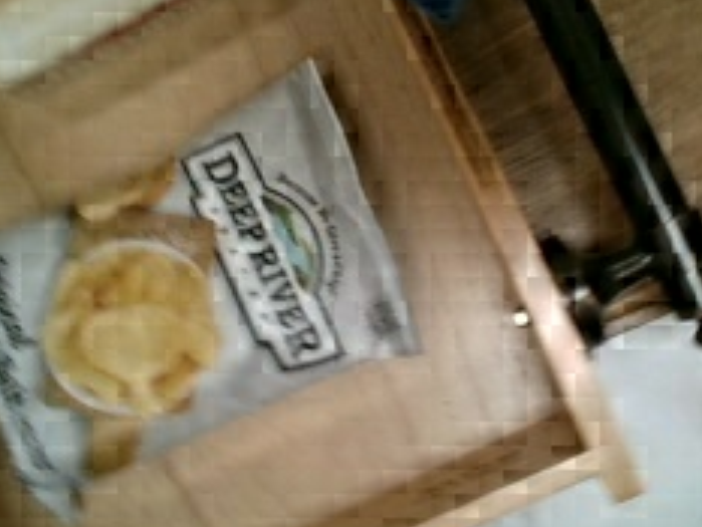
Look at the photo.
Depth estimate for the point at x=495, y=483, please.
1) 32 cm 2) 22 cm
1
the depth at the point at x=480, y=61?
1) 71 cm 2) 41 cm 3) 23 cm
2
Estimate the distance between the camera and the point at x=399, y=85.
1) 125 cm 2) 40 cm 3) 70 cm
2
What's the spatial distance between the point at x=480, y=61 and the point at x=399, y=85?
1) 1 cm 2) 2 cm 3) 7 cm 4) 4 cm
4
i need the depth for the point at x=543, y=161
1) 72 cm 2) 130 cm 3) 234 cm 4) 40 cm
4
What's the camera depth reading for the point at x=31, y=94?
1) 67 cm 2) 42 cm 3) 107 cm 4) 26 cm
2
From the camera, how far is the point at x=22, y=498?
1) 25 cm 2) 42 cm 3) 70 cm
2
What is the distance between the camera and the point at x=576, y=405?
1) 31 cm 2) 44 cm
1
